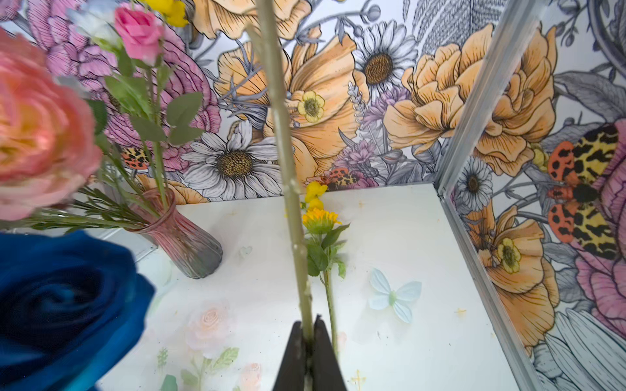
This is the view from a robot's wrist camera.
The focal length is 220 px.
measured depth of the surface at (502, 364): 38 cm.
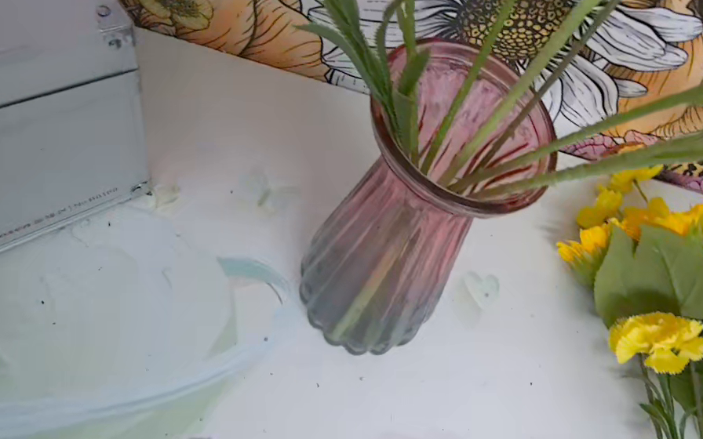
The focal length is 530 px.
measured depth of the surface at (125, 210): 43 cm.
